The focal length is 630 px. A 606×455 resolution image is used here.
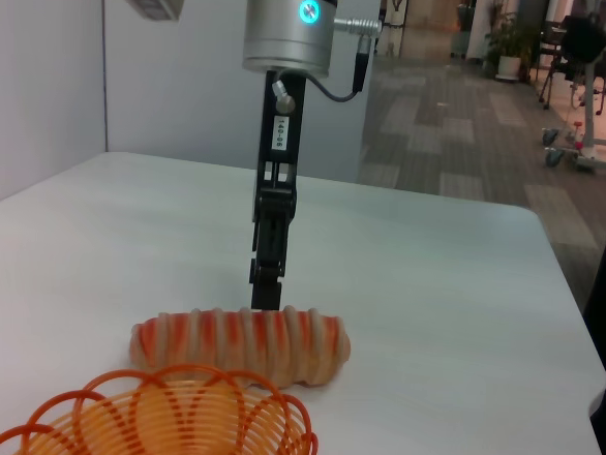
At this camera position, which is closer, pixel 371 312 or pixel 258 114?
pixel 371 312

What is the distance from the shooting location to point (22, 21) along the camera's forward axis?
0.663 metres

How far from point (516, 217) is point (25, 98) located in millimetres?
563

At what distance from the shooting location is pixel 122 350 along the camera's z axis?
1.403ft

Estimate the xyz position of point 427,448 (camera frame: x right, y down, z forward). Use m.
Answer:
(0.071, 0.126, 0.359)

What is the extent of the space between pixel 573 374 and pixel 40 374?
35.5cm

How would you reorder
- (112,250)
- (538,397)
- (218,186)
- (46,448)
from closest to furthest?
1. (46,448)
2. (538,397)
3. (112,250)
4. (218,186)

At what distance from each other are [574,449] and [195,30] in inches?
27.00

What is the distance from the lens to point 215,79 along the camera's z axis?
0.871 metres

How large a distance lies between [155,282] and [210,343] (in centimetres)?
15.1

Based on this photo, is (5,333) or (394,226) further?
(394,226)

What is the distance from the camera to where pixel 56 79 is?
0.738m

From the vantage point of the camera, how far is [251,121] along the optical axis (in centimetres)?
89.7

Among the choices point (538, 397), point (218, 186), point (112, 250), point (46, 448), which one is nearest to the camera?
point (46, 448)

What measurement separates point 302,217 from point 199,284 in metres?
0.196

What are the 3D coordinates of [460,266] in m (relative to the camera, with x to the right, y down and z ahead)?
(0.150, 0.037, 0.601)

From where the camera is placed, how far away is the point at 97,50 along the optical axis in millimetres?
827

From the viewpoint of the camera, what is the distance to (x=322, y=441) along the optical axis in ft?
1.170

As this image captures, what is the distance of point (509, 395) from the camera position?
0.412 meters

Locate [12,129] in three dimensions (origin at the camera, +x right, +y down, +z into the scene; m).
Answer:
(-0.305, -0.103, 0.671)

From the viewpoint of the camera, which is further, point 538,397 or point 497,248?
point 497,248

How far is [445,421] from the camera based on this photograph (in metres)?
0.382

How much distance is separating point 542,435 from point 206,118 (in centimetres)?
64.5
